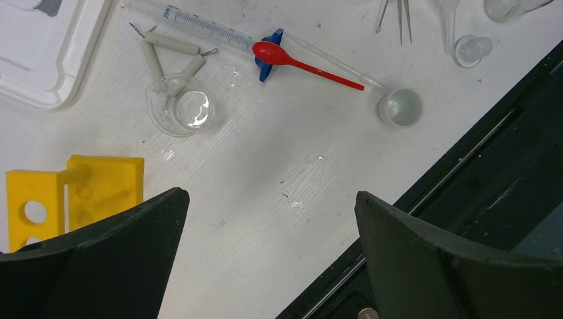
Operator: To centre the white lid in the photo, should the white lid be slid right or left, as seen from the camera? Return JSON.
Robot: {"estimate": "right"}
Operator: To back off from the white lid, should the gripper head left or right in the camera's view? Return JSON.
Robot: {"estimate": "right"}
